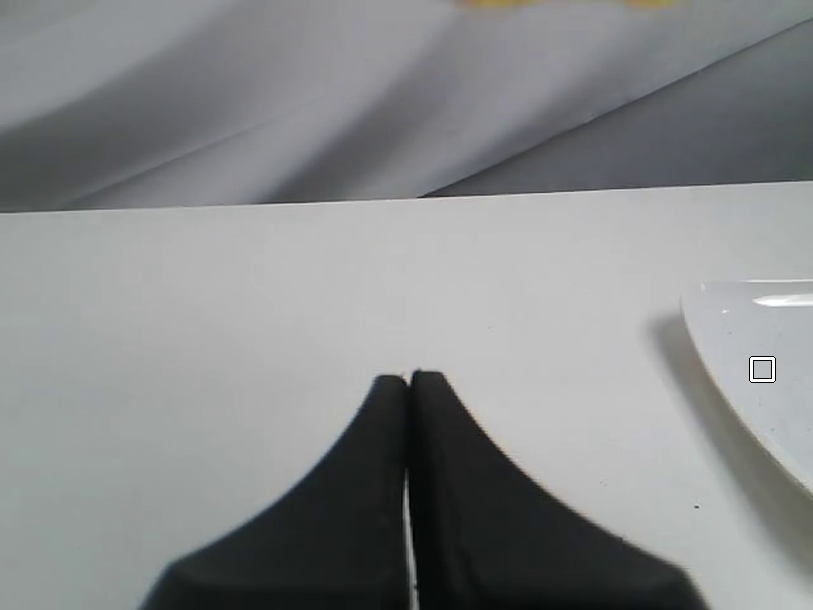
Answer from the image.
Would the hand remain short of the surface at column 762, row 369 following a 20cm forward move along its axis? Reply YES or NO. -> YES
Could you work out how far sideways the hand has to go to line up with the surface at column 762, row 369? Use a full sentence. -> The off-center distance of the surface at column 762, row 369 from the gripper centerline is 22.3cm right.
